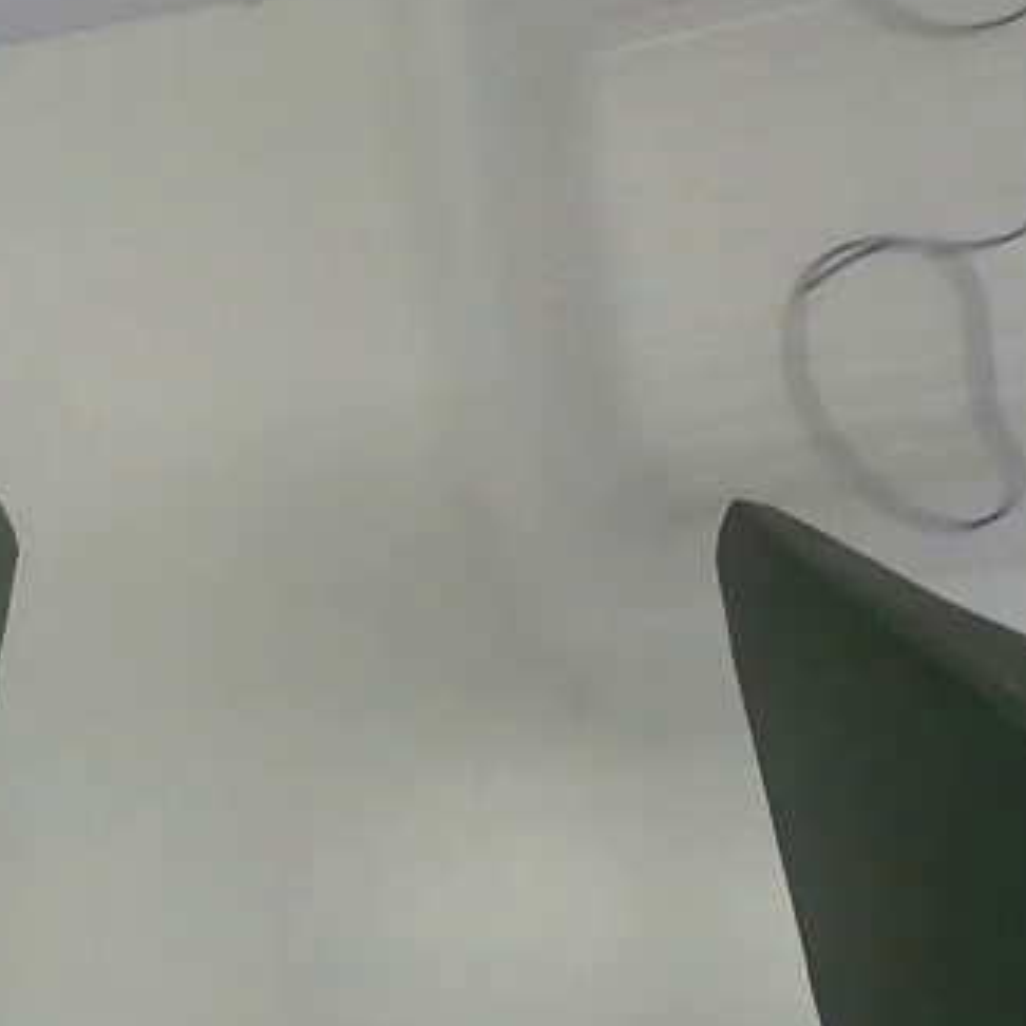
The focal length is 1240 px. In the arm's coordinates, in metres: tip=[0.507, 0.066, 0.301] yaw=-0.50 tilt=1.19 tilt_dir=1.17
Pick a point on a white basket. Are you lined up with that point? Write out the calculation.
White basket: at (669, 112)
Spot straight below the gripper: (602, 675)
Error right in the picture ≈ 0.038 m
Error up in the picture ≈ 0.214 m
Picture right, in the arm's axes = (cos(yaw), sin(yaw)) = (cos(-0.50), sin(-0.50)) = (0.878, -0.479)
Picture up, in the arm's axes = (-sin(yaw), cos(yaw)) = (0.479, 0.878)
Move = error right * picture right + error up * picture up = 0.038 * (0.878, -0.479) + 0.214 * (0.479, 0.878) = (0.136, 0.170) m
Goal = tip + move = (0.507, 0.066) + (0.136, 0.170) = (0.643, 0.236) m
Length of the move = sqrt(0.136^2 + 0.170^2) = 0.218 m
Lined up (within 0.02 m)? 0.218 >= 0.02, so no
